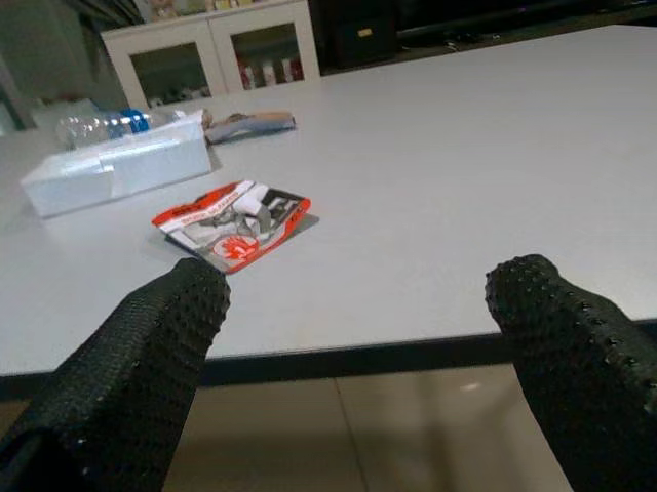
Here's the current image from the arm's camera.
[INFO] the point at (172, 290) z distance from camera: 0.078 metres
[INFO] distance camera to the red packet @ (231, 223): 0.263 metres
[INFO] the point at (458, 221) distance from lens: 0.239 metres
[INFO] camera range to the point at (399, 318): 0.179 metres
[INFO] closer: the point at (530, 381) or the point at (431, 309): the point at (530, 381)
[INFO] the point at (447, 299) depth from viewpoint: 0.183 metres
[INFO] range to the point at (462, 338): 0.161 metres
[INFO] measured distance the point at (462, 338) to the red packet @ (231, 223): 0.161 metres
